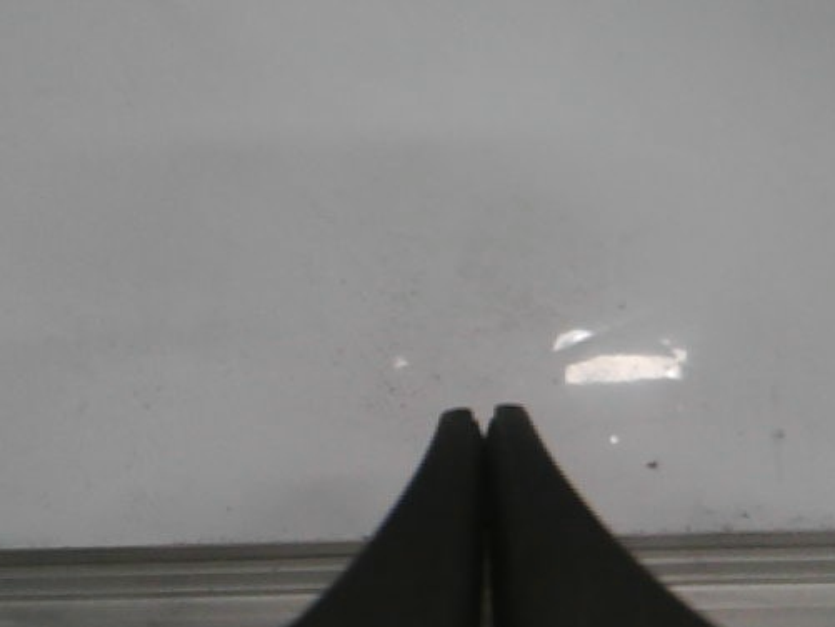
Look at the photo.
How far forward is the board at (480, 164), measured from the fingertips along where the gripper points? About 5.4 cm.
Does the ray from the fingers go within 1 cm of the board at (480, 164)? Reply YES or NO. NO
